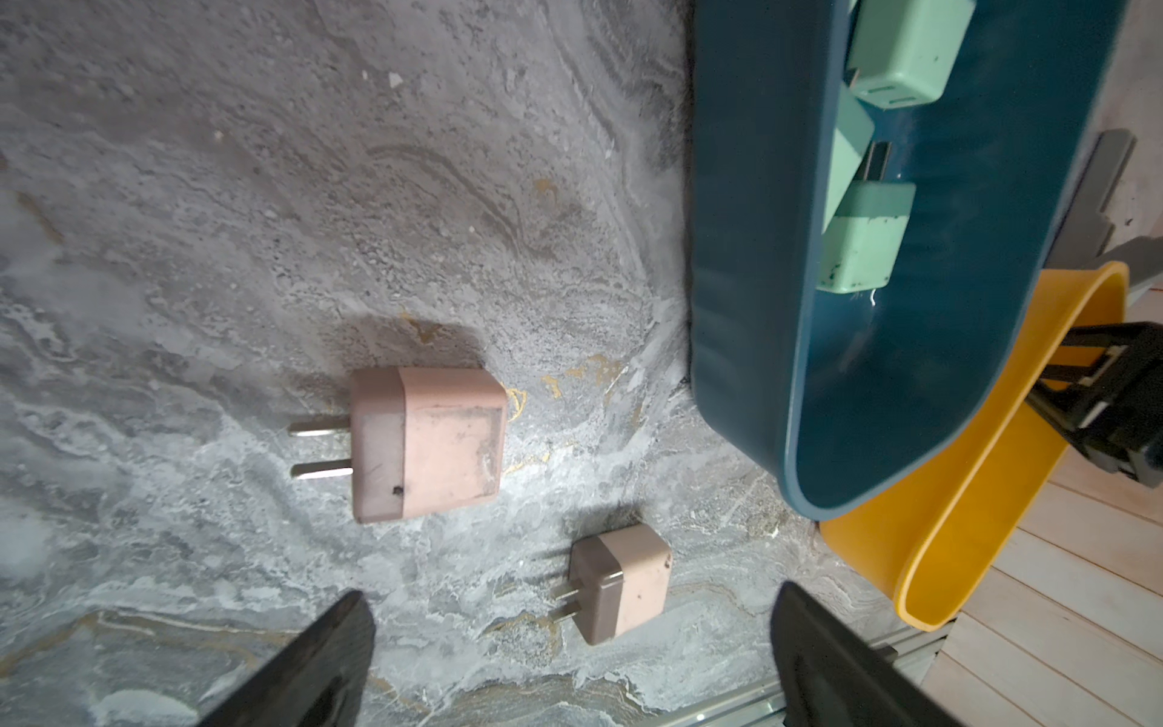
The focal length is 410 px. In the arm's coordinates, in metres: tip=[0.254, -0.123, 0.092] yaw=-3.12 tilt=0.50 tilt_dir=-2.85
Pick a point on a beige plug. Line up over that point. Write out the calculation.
Beige plug: at (619, 564)
Going straight down, the gripper lands at: (501, 479)
Error right in the picture ≈ 0.054 m
Error up in the picture ≈ -0.060 m
Picture right, in the arm's axes = (cos(yaw), sin(yaw)) = (cos(-3.12), sin(-3.12)) = (-1.000, -0.022)
Picture up, in the arm's axes = (-sin(yaw), cos(yaw)) = (0.022, -1.000)
Move = error right * picture right + error up * picture up = 0.054 * (-1.000, -0.022) + (-0.060) * (0.022, -1.000) = (-0.055, 0.059) m
Target = tip + move = (0.254, -0.123) + (-0.055, 0.059) = (0.199, -0.064) m
Length of the move = sqrt((-0.055)^2 + 0.059^2) = 0.081 m
Already lined up (within 0.02 m)? 0.081 >= 0.02, so no
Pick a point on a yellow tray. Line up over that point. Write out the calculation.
Yellow tray: at (922, 538)
Going straight down, the gripper lands at: (501, 479)
Error right in the picture ≈ 0.229 m
Error up in the picture ≈ -0.083 m
Picture right, in the arm's axes = (cos(yaw), sin(yaw)) = (cos(-3.12), sin(-3.12)) = (-1.000, -0.022)
Picture up, in the arm's axes = (-sin(yaw), cos(yaw)) = (0.022, -1.000)
Move = error right * picture right + error up * picture up = 0.229 * (-1.000, -0.022) + (-0.083) * (0.022, -1.000) = (-0.231, 0.078) m
Target = tip + move = (0.254, -0.123) + (-0.231, 0.078) = (0.023, -0.045) m
Length of the move = sqrt((-0.231)^2 + 0.078^2) = 0.244 m
Already lined up (within 0.02 m)? 0.244 >= 0.02, so no
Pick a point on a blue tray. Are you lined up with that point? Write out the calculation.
Blue tray: at (838, 385)
Going straight down, the gripper lands at: (501, 479)
Error right in the picture ≈ 0.201 m
Error up in the picture ≈ -0.006 m (as if seen from straight overhead; perspective puts the point's pixel above the landing spot)
Picture right, in the arm's axes = (cos(yaw), sin(yaw)) = (cos(-3.12), sin(-3.12)) = (-1.000, -0.022)
Picture up, in the arm's axes = (-sin(yaw), cos(yaw)) = (0.022, -1.000)
Move = error right * picture right + error up * picture up = 0.201 * (-1.000, -0.022) + (-0.006) * (0.022, -1.000) = (-0.201, 0.002) m
Target = tip + move = (0.254, -0.123) + (-0.201, 0.002) = (0.053, -0.121) m
Length of the move = sqrt((-0.201)^2 + 0.002^2) = 0.201 m
Lined up (within 0.02 m)? 0.201 >= 0.02, so no
